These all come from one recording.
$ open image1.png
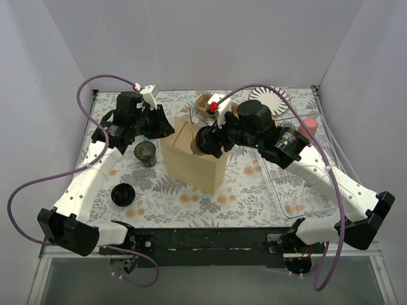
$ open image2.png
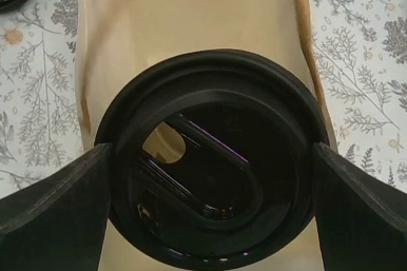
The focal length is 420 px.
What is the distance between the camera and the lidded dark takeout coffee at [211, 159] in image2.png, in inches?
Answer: approximately 5.6 in
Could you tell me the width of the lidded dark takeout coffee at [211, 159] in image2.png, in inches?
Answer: approximately 2.9 in
